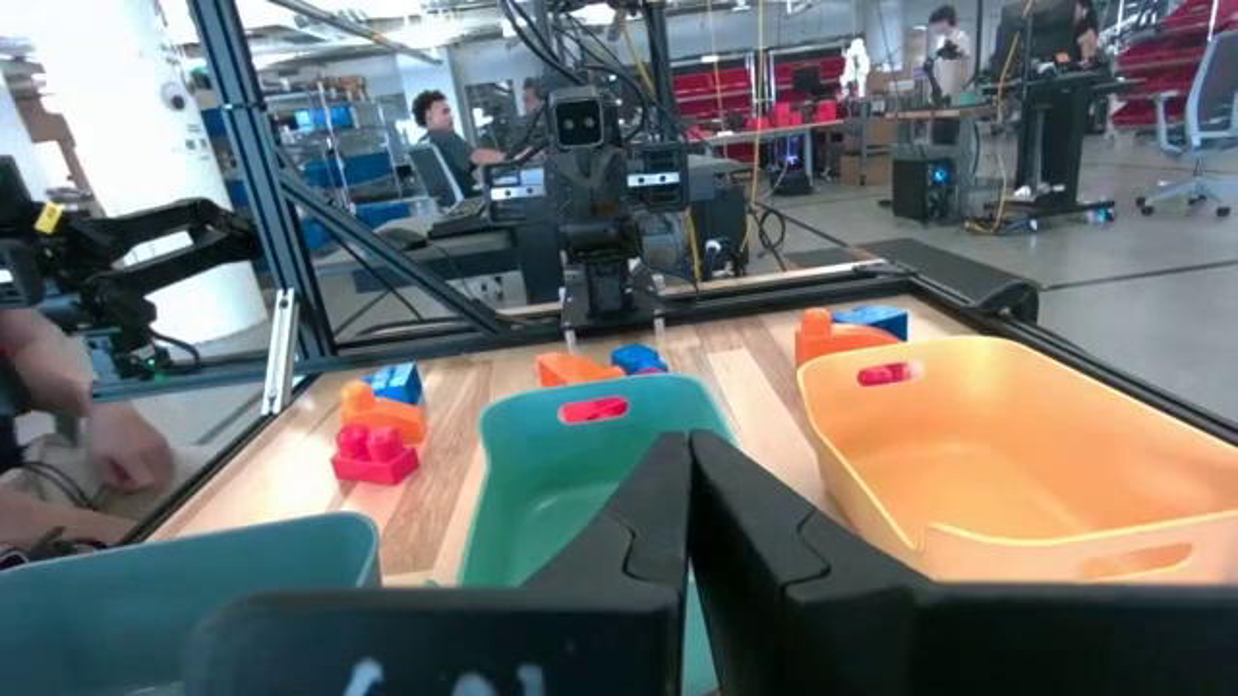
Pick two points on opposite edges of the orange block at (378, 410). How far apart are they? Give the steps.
True size ≈ 7.4 cm
Opposite edges: (340, 399), (424, 425)
Size in pixels = sqrt((424 - 340)^2 + (425 - 399)^2) = 88 px
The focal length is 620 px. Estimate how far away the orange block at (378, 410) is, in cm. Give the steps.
Depth = focal length * true size / size in pixels = 620 * 7.4 / 88 = 52.1 cm
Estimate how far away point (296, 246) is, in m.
0.710
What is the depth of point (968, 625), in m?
0.034
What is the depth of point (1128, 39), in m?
3.964
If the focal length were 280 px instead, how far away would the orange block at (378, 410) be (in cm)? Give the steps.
Depth = focal length * true size / size in pixels = 280 * 7.4 / 88 = 23.5 cm
